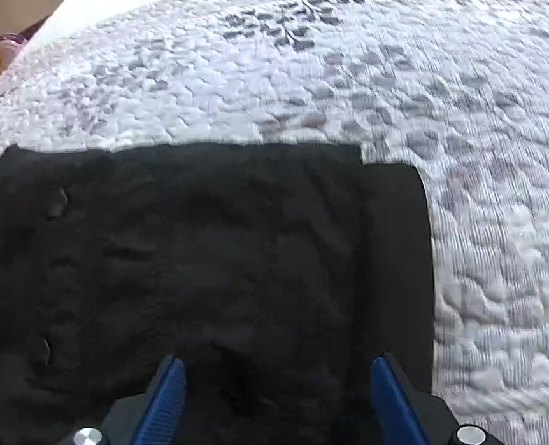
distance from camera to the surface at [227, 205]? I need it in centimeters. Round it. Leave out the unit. 18
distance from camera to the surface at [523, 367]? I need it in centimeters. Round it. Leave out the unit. 18
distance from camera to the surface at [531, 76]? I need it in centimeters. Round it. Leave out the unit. 28
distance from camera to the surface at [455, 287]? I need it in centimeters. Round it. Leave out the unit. 21
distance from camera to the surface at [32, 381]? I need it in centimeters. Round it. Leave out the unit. 17
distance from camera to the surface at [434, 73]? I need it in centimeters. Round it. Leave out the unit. 31
